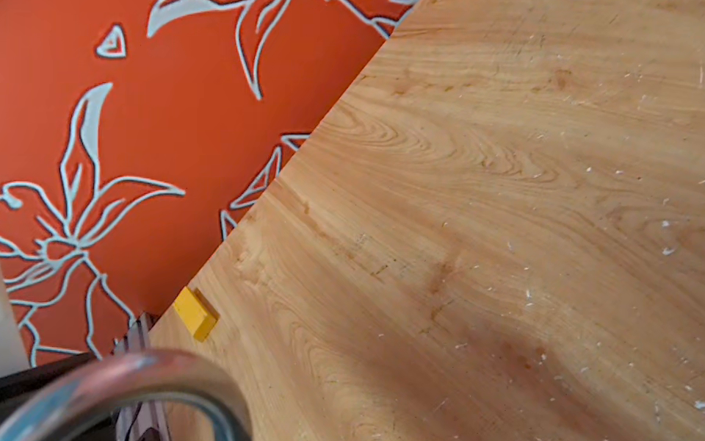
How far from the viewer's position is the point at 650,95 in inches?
15.12

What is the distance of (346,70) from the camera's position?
2.362ft

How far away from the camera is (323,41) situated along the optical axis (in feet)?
2.263

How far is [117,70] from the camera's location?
1.856 feet

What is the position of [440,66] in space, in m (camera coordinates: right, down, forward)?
(0.088, -0.158, 0.563)

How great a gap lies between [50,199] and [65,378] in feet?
2.023

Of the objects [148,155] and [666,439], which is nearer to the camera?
[666,439]

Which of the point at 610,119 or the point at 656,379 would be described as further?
the point at 610,119

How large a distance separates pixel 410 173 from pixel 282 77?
27.8cm

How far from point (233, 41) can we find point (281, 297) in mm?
330

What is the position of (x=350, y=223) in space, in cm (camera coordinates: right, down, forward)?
(-0.8, 0.1, 50.6)

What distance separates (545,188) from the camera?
0.391 meters

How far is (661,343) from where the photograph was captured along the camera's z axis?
0.294 metres

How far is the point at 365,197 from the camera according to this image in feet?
1.687

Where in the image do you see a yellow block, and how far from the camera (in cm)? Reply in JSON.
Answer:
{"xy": [196, 314], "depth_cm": 55.9}

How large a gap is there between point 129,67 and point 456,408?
0.508 meters

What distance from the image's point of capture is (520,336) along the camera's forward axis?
13.29 inches

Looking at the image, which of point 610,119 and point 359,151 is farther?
point 359,151
